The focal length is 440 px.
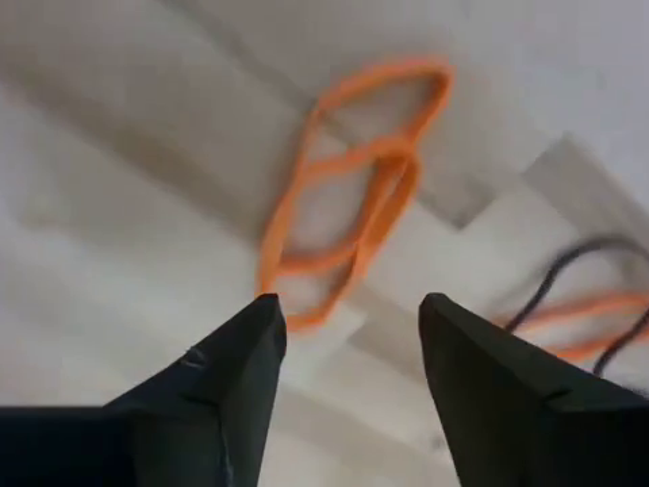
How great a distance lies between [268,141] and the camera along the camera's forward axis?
0.13m

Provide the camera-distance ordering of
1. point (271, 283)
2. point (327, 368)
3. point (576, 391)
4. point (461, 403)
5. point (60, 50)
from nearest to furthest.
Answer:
1. point (576, 391)
2. point (461, 403)
3. point (60, 50)
4. point (271, 283)
5. point (327, 368)

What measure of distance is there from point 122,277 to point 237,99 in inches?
2.82

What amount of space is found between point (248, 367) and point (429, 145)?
0.09m

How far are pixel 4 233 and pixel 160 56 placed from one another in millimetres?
77

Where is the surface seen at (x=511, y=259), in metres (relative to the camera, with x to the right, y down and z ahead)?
(0.063, 0.005, 0.150)

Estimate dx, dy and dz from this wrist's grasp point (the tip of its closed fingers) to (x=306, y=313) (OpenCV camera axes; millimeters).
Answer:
(-15, 6, 47)

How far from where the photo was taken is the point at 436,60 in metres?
0.12

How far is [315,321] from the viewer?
0.16m

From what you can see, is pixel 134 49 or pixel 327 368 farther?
pixel 327 368

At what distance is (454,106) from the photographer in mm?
124

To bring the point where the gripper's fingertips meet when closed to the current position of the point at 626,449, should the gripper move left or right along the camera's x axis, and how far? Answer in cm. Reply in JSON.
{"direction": "right", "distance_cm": 2.3}

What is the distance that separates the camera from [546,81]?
0.12 metres

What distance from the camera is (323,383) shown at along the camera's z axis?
0.572 feet

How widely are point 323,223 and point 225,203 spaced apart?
0.03 meters

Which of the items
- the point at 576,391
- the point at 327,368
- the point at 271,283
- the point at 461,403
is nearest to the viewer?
the point at 576,391

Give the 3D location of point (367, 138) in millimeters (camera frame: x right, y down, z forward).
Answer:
(12, -30, 128)

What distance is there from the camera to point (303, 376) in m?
0.17

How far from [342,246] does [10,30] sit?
10.7cm

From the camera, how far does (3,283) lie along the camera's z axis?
14.4 cm

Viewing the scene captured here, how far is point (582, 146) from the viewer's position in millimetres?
132

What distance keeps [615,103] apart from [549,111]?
0.02 m

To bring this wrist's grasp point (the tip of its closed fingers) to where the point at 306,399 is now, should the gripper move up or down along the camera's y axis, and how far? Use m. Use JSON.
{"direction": "down", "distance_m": 0.045}

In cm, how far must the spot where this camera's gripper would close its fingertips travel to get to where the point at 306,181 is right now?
4.6

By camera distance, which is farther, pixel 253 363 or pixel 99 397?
pixel 99 397

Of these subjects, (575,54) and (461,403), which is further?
(575,54)

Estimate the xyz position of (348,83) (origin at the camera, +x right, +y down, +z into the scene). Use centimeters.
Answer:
(0.6, -4.3, 12.0)
